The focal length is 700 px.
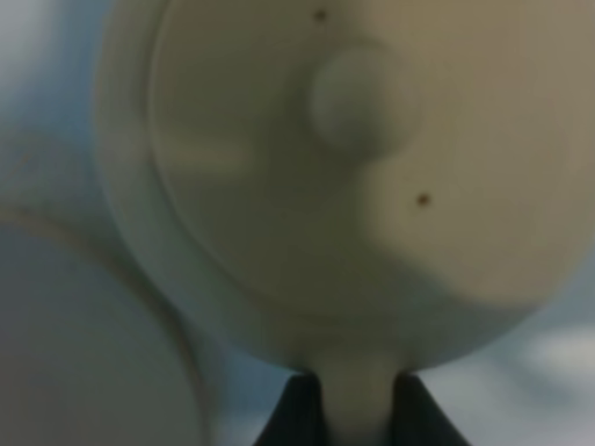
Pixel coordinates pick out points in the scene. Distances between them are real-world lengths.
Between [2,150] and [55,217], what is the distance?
19 millimetres

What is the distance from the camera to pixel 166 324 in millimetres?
157

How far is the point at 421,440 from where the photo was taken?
9.4cm

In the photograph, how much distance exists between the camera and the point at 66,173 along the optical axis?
6.40 inches

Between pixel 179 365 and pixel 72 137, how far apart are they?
0.184ft

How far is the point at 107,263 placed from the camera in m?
0.155

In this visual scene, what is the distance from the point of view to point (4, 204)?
0.165 meters

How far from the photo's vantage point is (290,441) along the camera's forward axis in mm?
95

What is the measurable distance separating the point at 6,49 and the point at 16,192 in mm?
32

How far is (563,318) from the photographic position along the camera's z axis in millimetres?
154

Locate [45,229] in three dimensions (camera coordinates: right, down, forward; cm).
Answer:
(-5.5, 0.1, 15.7)

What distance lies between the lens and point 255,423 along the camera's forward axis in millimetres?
166

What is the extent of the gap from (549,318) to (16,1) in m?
0.137

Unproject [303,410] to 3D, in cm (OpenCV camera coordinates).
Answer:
(0.1, 2.8, 10.4)

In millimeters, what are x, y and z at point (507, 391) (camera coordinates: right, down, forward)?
(47, 38, 157)

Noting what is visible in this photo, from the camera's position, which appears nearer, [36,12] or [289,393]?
[289,393]

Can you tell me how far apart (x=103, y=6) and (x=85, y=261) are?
0.056 meters

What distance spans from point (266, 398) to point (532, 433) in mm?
61

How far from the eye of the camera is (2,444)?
0.160 metres

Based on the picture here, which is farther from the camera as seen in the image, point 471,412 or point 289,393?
point 471,412
